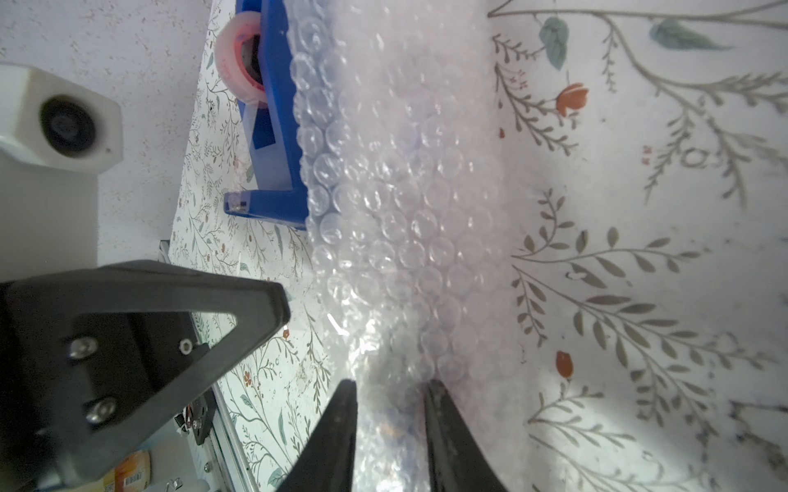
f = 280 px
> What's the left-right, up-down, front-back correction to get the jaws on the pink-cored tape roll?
left: 9.0 centimeters, up: 11.5 centimeters, forward: 12.6 centimeters
